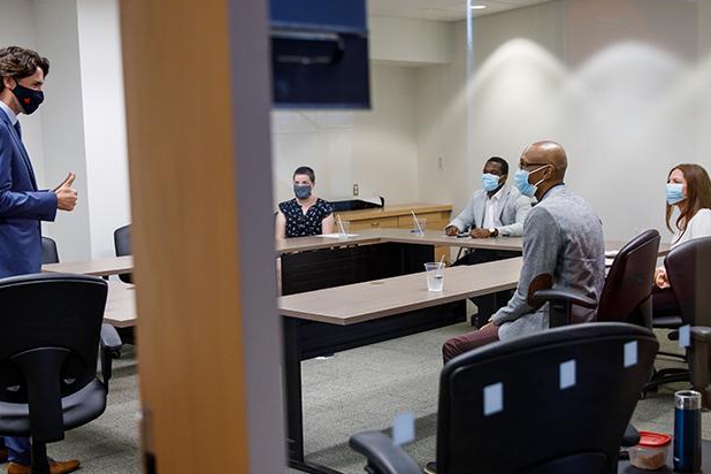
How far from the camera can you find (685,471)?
227 centimetres

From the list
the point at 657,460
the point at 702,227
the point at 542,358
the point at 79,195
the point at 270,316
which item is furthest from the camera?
the point at 79,195

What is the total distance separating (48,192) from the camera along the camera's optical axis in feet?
11.2

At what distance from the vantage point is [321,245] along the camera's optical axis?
2.22m

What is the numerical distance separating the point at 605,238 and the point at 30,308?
1907 millimetres

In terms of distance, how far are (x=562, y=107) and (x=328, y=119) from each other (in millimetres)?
1775

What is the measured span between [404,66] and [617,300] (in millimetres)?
1612

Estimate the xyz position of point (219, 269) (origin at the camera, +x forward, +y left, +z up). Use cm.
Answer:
(105, 16, -4)

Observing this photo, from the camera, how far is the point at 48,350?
2.78m

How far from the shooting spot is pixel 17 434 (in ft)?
9.29

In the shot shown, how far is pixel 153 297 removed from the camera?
116 centimetres

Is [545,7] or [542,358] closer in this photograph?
[542,358]

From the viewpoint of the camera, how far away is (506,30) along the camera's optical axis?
2686 millimetres

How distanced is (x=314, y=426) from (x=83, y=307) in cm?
142

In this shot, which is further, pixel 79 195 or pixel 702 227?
pixel 79 195

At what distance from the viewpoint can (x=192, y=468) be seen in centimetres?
115

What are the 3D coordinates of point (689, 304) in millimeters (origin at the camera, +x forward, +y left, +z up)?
(2981, -1129, -228)

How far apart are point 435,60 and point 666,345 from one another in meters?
2.38

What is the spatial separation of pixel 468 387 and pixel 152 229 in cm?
65

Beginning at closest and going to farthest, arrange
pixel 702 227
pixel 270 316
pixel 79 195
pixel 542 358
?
pixel 270 316, pixel 542 358, pixel 702 227, pixel 79 195

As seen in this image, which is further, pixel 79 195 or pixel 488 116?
pixel 79 195

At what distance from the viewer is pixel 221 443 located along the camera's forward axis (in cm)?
109

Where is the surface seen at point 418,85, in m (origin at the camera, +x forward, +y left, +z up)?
(1.97, -0.14, 0.34)
